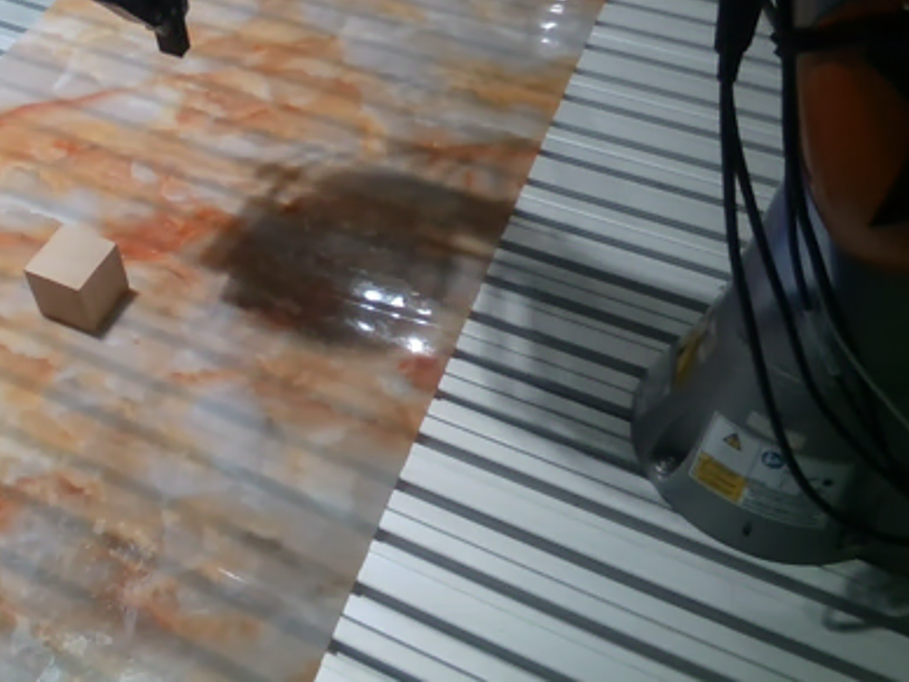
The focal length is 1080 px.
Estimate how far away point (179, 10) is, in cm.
81.9
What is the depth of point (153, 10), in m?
0.784
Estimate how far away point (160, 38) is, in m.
0.821
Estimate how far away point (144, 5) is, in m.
0.772
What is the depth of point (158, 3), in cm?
79.3
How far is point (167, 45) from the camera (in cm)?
82.3
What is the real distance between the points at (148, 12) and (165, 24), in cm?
3.3
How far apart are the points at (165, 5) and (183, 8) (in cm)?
2.7
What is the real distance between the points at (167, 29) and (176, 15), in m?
0.016
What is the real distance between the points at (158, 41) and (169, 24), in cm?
1.7
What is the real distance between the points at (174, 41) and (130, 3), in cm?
7.2
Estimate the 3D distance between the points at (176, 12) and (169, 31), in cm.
1.6
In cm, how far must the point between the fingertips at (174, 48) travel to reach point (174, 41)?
2.0
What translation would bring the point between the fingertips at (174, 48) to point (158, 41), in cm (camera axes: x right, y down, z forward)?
-1.0, -0.1, -2.1
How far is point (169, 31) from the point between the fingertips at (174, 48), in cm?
2.6
